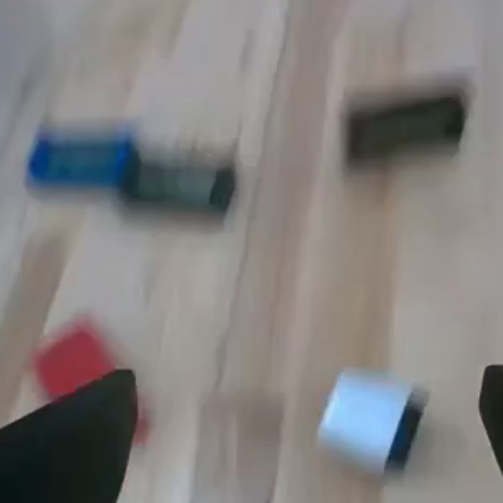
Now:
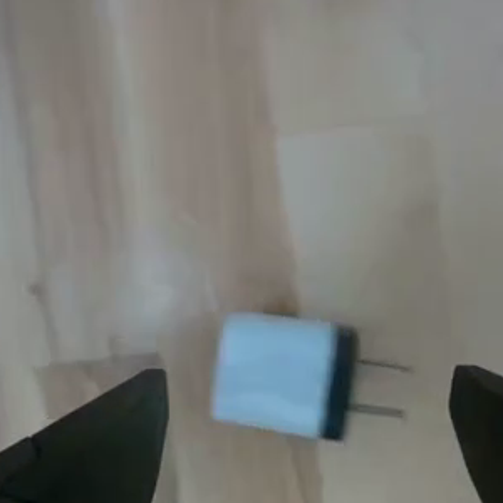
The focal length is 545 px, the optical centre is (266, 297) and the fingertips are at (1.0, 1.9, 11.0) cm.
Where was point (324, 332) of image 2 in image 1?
[404, 392]
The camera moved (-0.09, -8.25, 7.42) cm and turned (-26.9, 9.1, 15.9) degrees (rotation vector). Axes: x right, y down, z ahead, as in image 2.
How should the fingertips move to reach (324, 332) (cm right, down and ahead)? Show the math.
In image 1: (404, 392)
Lens distortion: small
Without the rotation = (404, 392) rotated by (26.9, -9.1, -15.9) degrees = (303, 103)
Disparity in y = 103 − 332 = -229 px
Pixels from centre = 103 − 297 = -194 px
Depth = (focal length × move down − pixels from centre × move ahead) ÷ disparity = (545 × (-8.25) − (-194) × 7.42) ÷ (-229) = (-4496.25 − (-1439.48)) ÷ (-229) = -3056.77 ÷ (-229) = 13.3 cm
Right of the camera = (x − centre x) × depth ÷ focal length = (324 − 266) × 13.3 ÷ 545 = 1.4 cm
Down from the camera = (y − centre y) × depth ÷ focal length = (332 − 297) × 13.3 ÷ 545 = 0.9 cm
From the fingertips = (right, down, depth) − fingertips = (1.4, 0.9, 13.3) − (1.0, 1.9, 11.0) = (0.4, -1.0, 2.3) cm
Between the fingers? no
